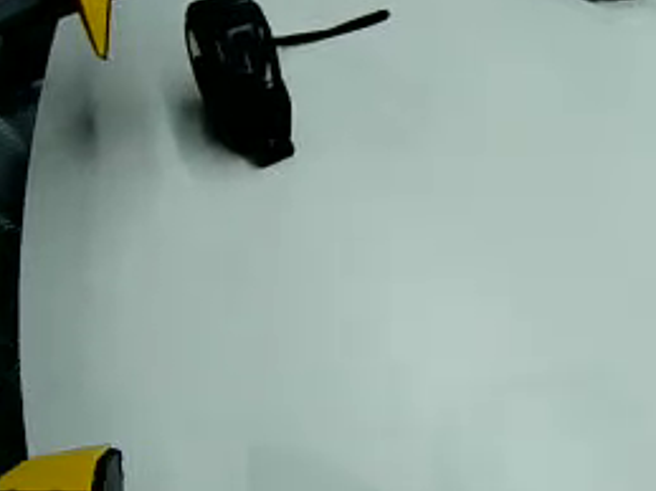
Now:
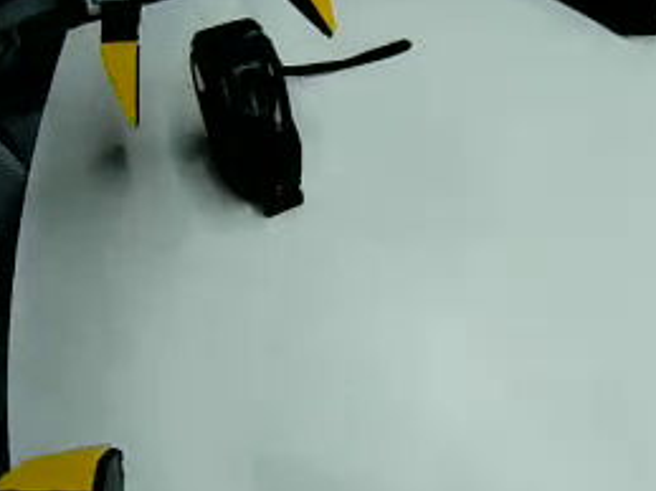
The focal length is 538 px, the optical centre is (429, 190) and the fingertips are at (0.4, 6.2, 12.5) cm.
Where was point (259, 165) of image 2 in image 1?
[251, 120]
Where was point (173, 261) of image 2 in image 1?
[173, 217]
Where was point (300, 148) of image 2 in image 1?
[290, 106]
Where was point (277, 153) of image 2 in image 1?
[268, 107]
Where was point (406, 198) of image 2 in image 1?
[390, 149]
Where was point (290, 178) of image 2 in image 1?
[281, 131]
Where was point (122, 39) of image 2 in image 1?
out of view
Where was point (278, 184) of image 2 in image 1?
[270, 137]
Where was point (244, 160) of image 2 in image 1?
[236, 116]
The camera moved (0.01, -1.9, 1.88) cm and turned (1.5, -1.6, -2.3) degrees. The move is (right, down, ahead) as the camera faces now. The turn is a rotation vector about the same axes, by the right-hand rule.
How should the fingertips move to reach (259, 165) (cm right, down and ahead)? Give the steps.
Match in image 1: (251, 120)
Lens distortion: too large to triangulate
Depth by eye: about 27.9 cm
Right of the camera: about -9.2 cm
Down from the camera: about -1.3 cm
Offset = (right, down, depth) - fingertips = (-9.2, -1.3, 27.9) - (0.4, 6.2, 12.5) = (-9.6, -7.5, 15.4) cm
If I closed now, would that point be between the fingertips? no
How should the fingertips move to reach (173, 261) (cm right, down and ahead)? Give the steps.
Match in image 1: (173, 217)
Lens distortion: too large to triangulate
Depth by eye: about 25.1 cm
Right of the camera: about -13.1 cm
Down from the camera: about 3.6 cm
Offset = (right, down, depth) - fingertips = (-13.1, 3.6, 25.1) - (0.4, 6.2, 12.5) = (-13.5, -2.6, 12.6) cm
If I closed now, would that point be between the fingertips? no
